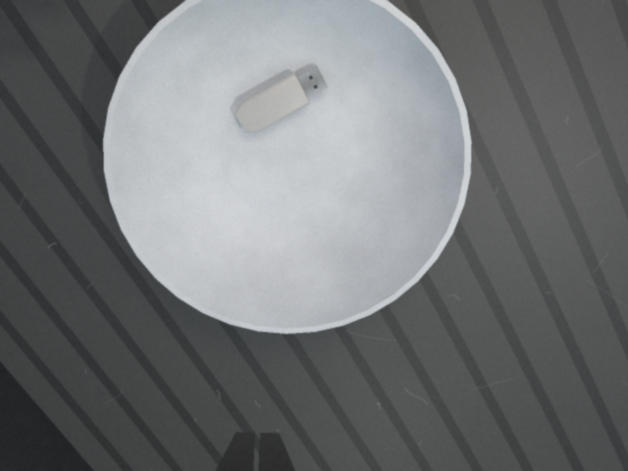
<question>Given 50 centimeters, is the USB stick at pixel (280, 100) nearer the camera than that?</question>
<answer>yes</answer>
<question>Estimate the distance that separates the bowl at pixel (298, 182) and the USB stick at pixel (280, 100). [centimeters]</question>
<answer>4.8 centimeters</answer>
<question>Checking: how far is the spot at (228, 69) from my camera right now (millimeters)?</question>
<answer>291 millimeters</answer>
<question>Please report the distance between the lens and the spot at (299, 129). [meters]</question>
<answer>0.309 meters</answer>
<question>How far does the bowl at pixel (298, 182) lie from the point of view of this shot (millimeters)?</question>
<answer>319 millimeters</answer>
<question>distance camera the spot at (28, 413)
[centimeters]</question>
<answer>74.0 centimeters</answer>
